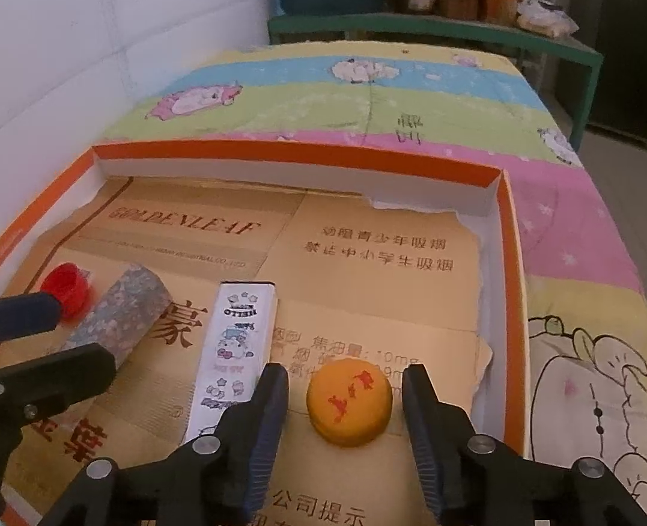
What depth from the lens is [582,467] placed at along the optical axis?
58mm

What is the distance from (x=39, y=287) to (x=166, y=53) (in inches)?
17.21

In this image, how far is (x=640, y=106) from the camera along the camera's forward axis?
4.080 feet

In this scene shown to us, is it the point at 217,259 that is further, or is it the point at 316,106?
the point at 316,106

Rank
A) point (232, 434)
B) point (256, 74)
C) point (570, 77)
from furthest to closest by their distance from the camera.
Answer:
point (570, 77) > point (256, 74) > point (232, 434)

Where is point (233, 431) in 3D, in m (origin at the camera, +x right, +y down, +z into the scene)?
(-0.023, 0.041, 0.083)

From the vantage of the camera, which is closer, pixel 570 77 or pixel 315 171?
pixel 315 171

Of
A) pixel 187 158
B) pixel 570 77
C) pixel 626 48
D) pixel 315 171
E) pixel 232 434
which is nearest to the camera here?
pixel 232 434

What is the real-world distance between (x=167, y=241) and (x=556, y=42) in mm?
894

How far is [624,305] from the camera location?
0.483 feet

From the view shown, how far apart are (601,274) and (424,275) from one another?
10.7 centimetres

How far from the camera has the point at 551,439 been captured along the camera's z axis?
110 millimetres

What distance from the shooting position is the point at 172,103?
1.269ft

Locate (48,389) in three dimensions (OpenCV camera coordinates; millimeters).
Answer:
(-85, 37, 86)

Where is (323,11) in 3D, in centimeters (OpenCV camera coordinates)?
(-1.0, -60.2, 74.1)

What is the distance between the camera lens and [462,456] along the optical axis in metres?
0.07

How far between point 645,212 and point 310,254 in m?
1.47

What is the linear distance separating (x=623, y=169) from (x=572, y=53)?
949mm

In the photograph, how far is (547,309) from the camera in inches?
5.99

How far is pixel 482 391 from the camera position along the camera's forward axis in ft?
0.41

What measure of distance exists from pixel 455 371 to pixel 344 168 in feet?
0.42

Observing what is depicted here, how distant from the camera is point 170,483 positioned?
0.06 meters

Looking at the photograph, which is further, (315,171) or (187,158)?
(187,158)
